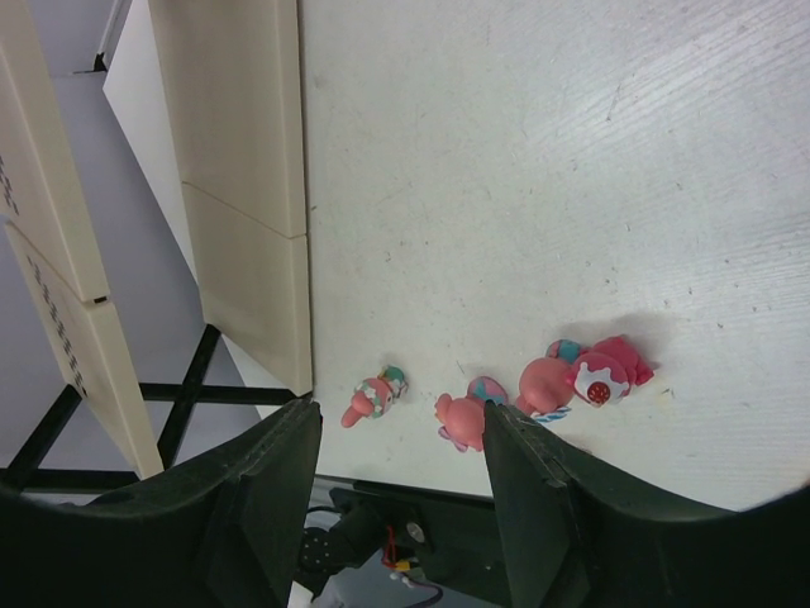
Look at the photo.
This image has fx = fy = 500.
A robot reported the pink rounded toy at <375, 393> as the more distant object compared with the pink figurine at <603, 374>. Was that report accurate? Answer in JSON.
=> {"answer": "yes"}
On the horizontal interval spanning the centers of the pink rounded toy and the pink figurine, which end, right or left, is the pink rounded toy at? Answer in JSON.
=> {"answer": "left"}
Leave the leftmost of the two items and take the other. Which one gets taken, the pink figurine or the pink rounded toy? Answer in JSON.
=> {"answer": "the pink figurine"}
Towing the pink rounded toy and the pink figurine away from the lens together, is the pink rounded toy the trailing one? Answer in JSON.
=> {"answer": "no"}
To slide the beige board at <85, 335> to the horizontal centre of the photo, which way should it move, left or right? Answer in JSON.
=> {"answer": "right"}
